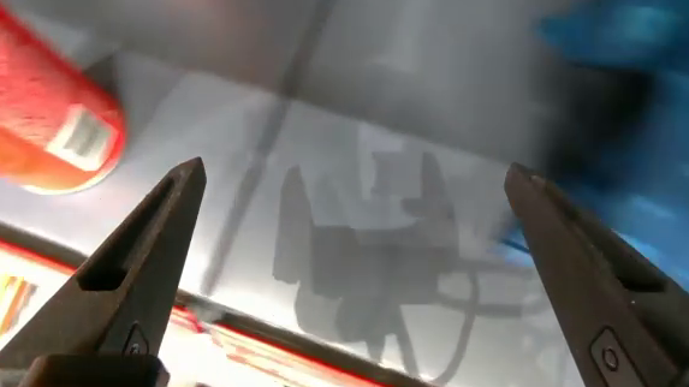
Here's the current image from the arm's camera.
<question>Estimate depth: the can located at (31, 113).
(A) 163 millimeters
(B) 646 millimeters
(C) 324 millimeters</question>
<answer>(A)</answer>
<question>Estimate depth: the spot at (1, 137).
(A) 20 millimeters
(B) 157 millimeters
(C) 40 millimeters
(D) 79 millimeters</question>
<answer>(B)</answer>
<question>Estimate depth: the spot at (124, 328).
(A) 72 millimeters
(B) 41 millimeters</question>
<answer>(A)</answer>
